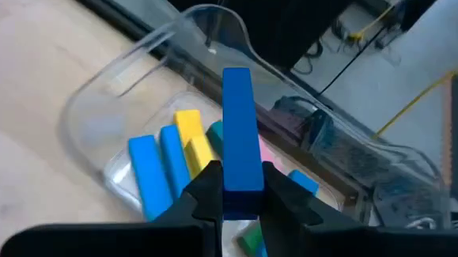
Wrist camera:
To grasp the long blue block, what opening width is needed in cm?
=> 1.3 cm
